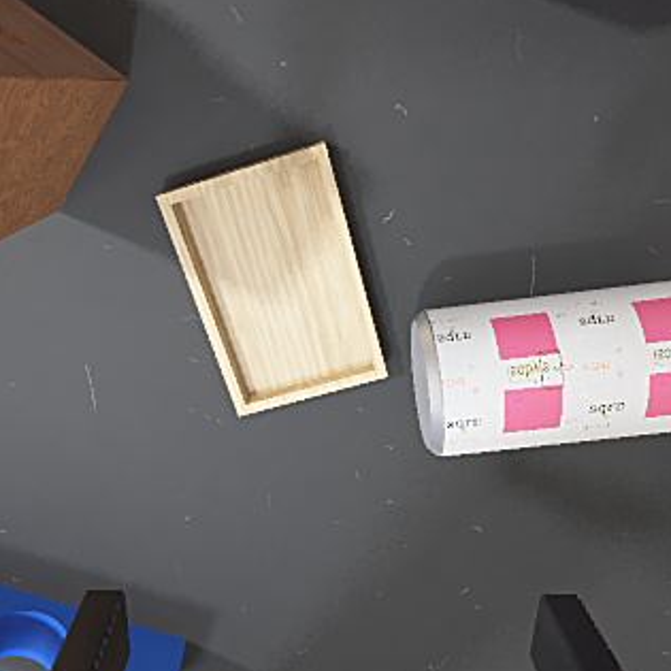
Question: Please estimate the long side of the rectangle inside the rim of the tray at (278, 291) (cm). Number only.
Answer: 10.0

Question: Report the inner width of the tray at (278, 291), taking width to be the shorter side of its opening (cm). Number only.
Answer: 6.6

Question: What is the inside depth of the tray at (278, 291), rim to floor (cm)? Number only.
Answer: 0.9

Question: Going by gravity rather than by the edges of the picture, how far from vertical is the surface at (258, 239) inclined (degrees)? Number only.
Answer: 90

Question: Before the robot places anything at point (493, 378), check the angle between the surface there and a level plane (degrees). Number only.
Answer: 23

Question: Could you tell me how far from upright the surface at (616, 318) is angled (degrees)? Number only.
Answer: 32

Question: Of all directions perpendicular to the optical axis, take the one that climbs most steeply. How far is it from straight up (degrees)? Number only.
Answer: 70

